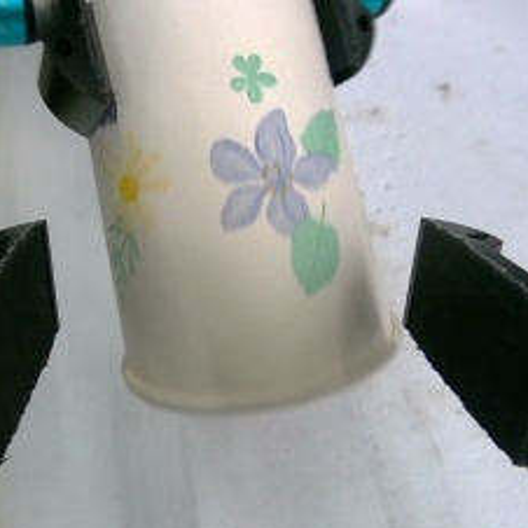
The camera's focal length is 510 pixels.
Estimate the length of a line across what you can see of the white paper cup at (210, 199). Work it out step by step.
True span ≈ 6.4 cm
Edge pixels: (103, 215), (355, 178)
Apparent span = √((355 - 103)² + (215 - 178)²) = 255 px
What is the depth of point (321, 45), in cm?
13.2
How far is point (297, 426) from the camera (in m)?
0.20
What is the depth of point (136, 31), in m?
0.12
